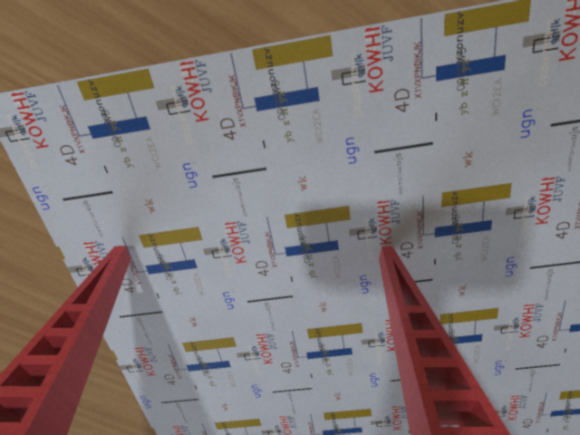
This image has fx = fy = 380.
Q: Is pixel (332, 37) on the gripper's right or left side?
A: Going by the photo, right.
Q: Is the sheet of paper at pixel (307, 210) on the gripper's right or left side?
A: Going by the photo, right.
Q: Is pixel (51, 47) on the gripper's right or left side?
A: Going by the photo, left.
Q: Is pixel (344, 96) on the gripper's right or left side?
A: Going by the photo, right.
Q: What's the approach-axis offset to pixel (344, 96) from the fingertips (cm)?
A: 1.8 cm more.
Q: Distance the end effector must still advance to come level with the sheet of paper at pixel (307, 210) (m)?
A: About 0.008 m along the axis.
